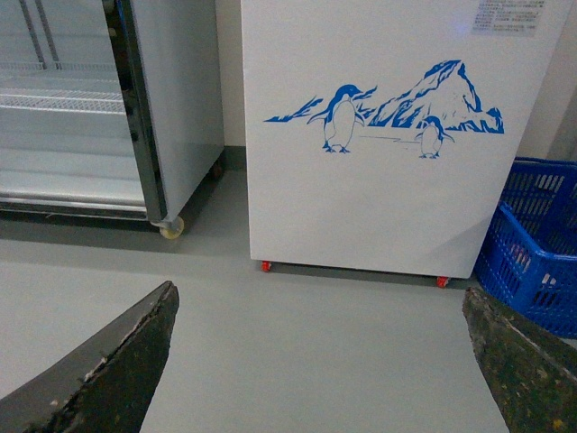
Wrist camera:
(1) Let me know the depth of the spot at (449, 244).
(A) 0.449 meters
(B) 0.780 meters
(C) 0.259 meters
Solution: B
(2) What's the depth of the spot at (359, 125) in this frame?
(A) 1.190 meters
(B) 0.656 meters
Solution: B
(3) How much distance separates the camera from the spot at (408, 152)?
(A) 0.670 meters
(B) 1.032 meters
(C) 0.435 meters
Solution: A
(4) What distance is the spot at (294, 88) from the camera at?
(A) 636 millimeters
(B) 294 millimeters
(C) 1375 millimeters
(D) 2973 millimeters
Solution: A
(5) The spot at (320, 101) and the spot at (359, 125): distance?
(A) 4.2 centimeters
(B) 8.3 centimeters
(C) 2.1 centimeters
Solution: B
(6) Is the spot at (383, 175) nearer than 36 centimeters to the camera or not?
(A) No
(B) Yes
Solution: A
